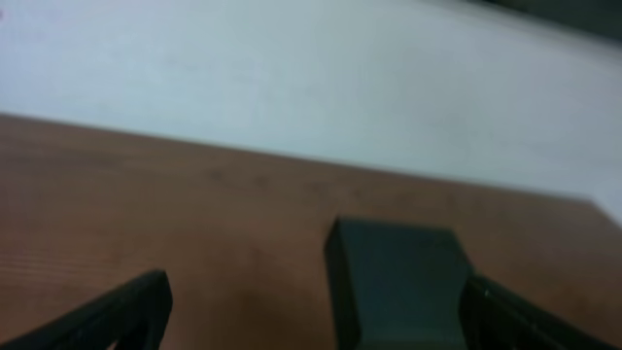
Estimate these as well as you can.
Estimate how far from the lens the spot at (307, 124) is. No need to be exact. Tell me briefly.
The camera is separated from the spot at (307, 124) by 0.71 m.

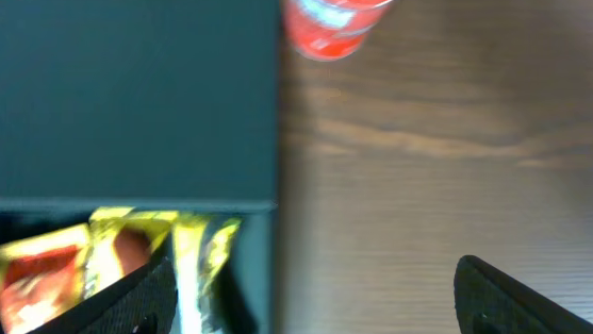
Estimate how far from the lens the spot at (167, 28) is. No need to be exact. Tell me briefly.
The camera is separated from the spot at (167, 28) by 0.24 m.

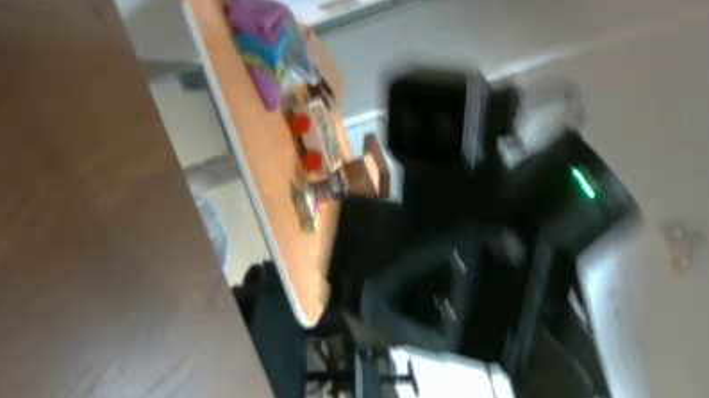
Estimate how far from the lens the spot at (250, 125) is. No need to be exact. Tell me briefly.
The camera is separated from the spot at (250, 125) by 1.32 m.

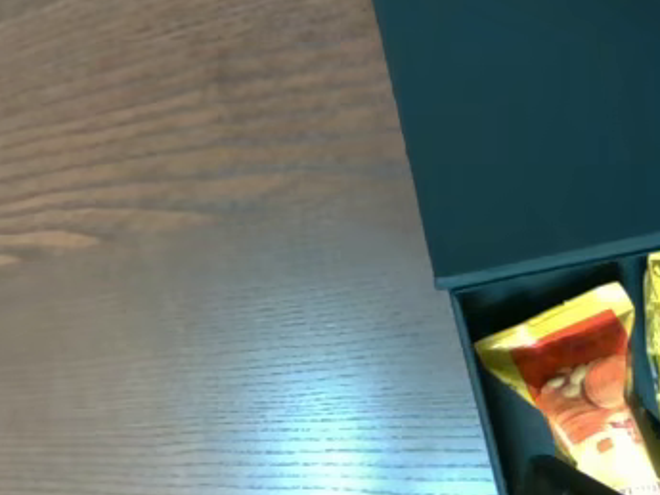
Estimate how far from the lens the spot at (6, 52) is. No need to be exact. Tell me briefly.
The camera is separated from the spot at (6, 52) by 0.35 m.

